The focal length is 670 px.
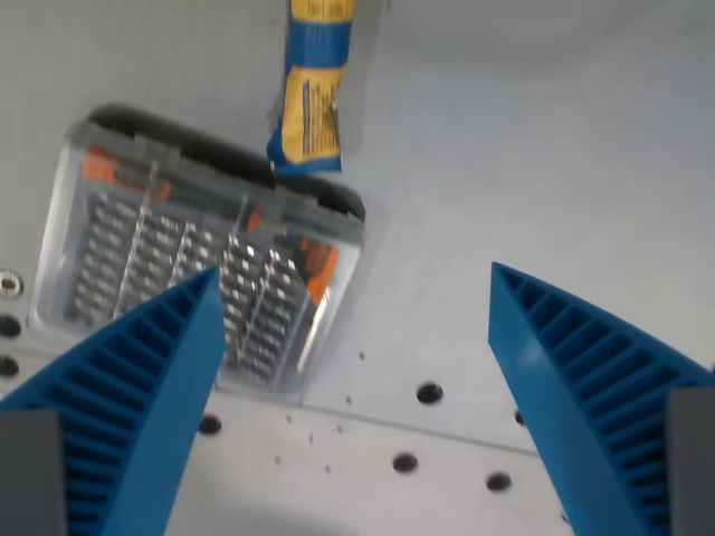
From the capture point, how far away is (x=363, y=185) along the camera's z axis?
396 mm

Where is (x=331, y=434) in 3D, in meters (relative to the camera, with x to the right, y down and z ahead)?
(-0.021, 0.111, 0.470)

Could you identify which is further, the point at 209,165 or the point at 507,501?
the point at 507,501

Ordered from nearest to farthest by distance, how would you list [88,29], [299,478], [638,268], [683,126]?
[88,29], [683,126], [638,268], [299,478]

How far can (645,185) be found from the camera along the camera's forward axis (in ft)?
1.30

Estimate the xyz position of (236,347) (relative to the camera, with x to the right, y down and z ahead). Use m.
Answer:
(-0.077, 0.045, 0.417)

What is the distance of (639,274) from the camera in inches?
16.63

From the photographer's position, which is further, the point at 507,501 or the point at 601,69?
the point at 507,501

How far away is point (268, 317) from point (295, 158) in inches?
4.05

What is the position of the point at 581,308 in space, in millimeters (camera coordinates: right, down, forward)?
(41, 6, 126)

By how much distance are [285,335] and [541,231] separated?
16.8 cm

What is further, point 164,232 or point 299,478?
point 299,478

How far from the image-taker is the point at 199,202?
0.38 m

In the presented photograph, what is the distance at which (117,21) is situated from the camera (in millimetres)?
356

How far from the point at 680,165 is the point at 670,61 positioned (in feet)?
0.20

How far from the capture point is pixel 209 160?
388 millimetres

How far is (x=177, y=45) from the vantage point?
14.24 inches

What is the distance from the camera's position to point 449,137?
384mm

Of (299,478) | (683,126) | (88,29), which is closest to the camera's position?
(88,29)

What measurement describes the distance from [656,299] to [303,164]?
24.0 cm

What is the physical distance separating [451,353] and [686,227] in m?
0.16

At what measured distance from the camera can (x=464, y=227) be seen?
40.7 cm
